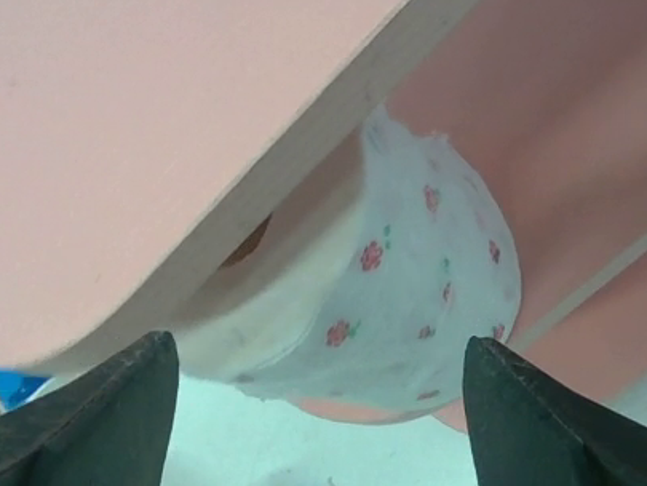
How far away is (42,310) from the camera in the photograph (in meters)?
0.189

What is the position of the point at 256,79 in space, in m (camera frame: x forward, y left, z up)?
(0.161, 0.015, 0.038)

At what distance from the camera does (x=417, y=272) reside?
22.2 cm

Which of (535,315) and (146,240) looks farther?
(535,315)

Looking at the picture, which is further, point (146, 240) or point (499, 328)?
point (499, 328)

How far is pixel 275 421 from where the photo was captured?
1.933 feet

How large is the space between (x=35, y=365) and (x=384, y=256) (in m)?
0.102

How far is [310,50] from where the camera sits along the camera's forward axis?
0.152 m

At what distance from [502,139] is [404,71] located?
0.556 ft

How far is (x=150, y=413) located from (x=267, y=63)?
0.269 feet

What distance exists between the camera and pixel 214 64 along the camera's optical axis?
17.2cm

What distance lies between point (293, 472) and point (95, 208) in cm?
42.6

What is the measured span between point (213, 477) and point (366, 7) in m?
0.547

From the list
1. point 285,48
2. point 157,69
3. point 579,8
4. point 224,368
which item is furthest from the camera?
point 579,8

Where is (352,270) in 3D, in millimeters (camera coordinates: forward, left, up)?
(199, -8, -8)

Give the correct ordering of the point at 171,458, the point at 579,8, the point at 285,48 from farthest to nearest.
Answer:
the point at 171,458
the point at 579,8
the point at 285,48

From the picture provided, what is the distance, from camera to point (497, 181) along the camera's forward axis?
0.305m

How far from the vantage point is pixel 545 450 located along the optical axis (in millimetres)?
93

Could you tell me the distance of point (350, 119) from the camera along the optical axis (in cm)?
15.5

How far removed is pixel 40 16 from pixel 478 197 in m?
0.172

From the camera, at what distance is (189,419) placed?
0.652 meters

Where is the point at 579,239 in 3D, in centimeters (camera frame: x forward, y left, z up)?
(27.6, -10.2, 0.2)

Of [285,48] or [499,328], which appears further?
[499,328]
